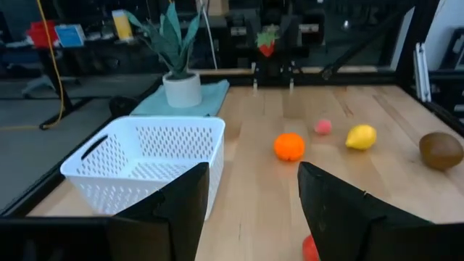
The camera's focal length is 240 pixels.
The camera sees the brown kiwi at a depth of 35.4 centimeters.
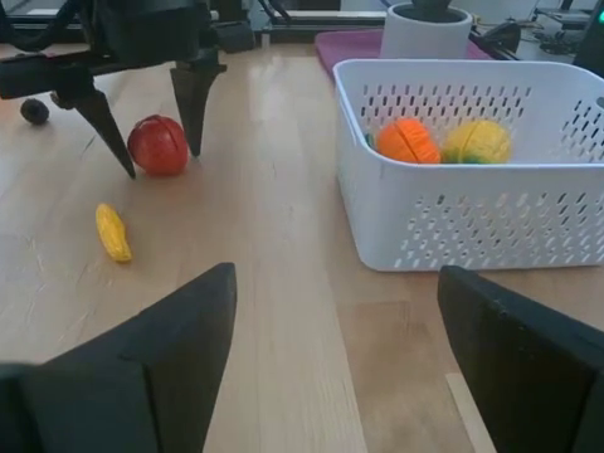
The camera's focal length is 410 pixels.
The camera sees the yellowish fruit at 477,144 at a depth of 30.3 centimeters.
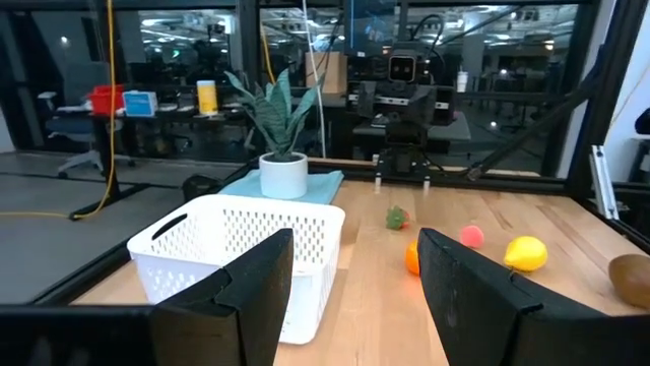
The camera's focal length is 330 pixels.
The camera sees the brown kiwi at a depth of 37.2 centimeters.
